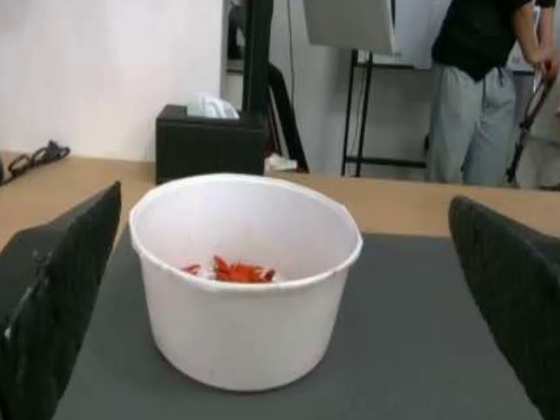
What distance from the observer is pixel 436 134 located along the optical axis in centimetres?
226.4

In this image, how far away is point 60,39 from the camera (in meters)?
0.798

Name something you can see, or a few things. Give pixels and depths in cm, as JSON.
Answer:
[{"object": "white bowl", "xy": [247, 287], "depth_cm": 32.5}]

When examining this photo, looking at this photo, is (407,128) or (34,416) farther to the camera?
(407,128)

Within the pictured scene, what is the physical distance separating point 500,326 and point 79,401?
343 mm

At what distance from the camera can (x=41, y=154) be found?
2.691 feet

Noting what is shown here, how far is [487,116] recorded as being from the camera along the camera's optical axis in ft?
7.372

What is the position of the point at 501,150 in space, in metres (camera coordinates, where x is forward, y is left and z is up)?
(2.295, -1.157, 0.234)

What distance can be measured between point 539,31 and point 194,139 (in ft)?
7.227

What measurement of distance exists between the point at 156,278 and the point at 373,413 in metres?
0.207

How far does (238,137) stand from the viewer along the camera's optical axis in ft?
2.484

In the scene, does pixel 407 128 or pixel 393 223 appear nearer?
pixel 393 223

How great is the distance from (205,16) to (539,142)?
196.9 centimetres

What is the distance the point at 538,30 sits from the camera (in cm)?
226.1

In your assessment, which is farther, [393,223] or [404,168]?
[404,168]

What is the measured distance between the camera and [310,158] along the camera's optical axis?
3161mm

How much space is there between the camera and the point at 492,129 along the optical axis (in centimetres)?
226.0

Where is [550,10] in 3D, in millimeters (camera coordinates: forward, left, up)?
(2246, -1377, 762)
